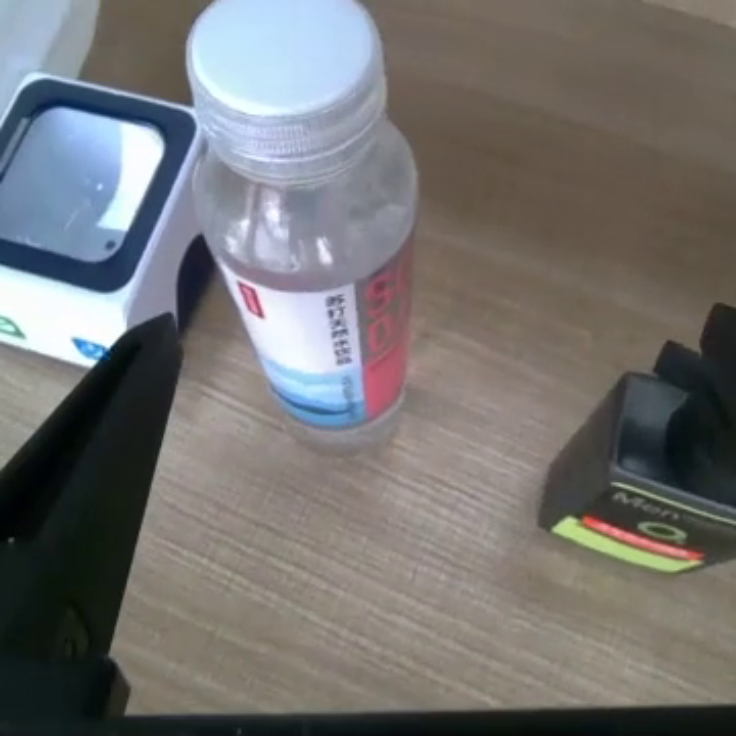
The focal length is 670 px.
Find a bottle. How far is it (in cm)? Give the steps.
Position in the image: (307, 225)
Edge pixels: (198, 220), (415, 209)
Size in the image = sqrt((415 - 198)**2 + (220 - 209)**2) = 217 px
Actual size ~ 5.3 cm
Depth = focal length * actual size / size in the image = 670 * 5.3 / 217 = 16.4 cm
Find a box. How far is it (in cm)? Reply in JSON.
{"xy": [665, 481], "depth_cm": 19.2}
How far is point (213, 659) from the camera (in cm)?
26.7
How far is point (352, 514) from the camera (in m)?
0.29
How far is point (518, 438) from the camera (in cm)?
29.8
